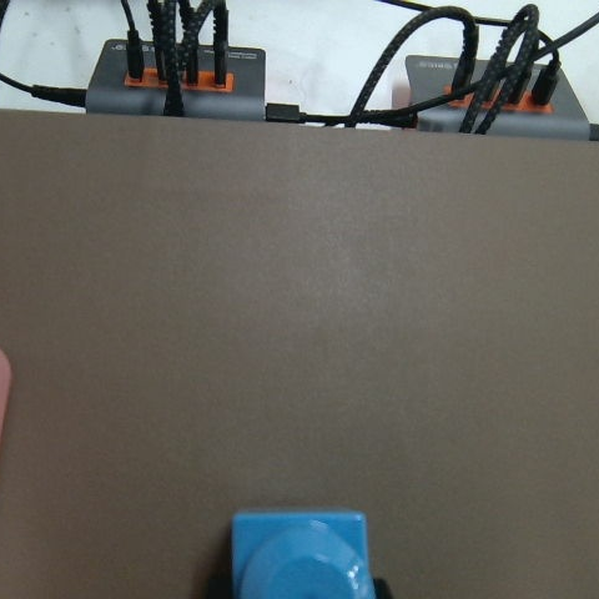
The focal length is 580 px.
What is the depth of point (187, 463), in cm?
17.9
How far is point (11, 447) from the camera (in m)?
0.178
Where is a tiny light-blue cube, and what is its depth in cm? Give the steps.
Pixel: (298, 562)
Opposite edges: (231, 554), (367, 554)
Size in pixels = 367 − 231 = 136 px
True size ≈ 3.7 cm
Depth = focal length × true size ÷ size in pixels = 580 × 3.7 ÷ 136 = 15.8 cm
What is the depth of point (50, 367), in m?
0.186
